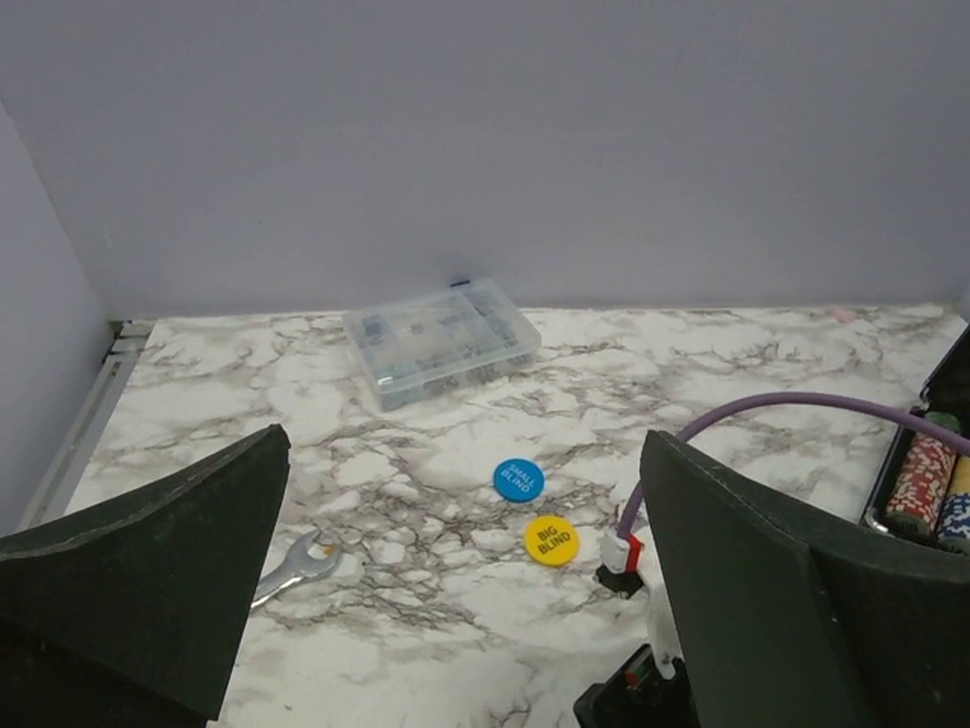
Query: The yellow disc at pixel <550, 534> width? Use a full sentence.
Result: Width-wise, the yellow disc at pixel <550, 534> comes in at 1.9 inches.
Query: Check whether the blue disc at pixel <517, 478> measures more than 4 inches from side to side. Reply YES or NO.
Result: NO.
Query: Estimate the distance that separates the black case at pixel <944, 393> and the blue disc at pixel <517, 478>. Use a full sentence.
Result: A straight line from the black case at pixel <944, 393> to the blue disc at pixel <517, 478> would be 18.9 inches long.
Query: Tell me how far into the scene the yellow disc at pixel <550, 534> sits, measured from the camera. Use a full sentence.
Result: From the lens, the yellow disc at pixel <550, 534> is about 21.2 inches away.
